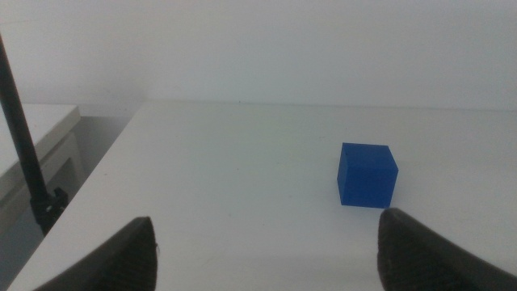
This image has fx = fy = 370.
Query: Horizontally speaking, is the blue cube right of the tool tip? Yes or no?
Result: Yes.
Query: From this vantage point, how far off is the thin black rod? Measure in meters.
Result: I'd estimate 0.397 m.
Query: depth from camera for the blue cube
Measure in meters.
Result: The depth is 0.367 m.
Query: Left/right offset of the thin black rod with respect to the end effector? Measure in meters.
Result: Estimate: 0.251 m to the left.
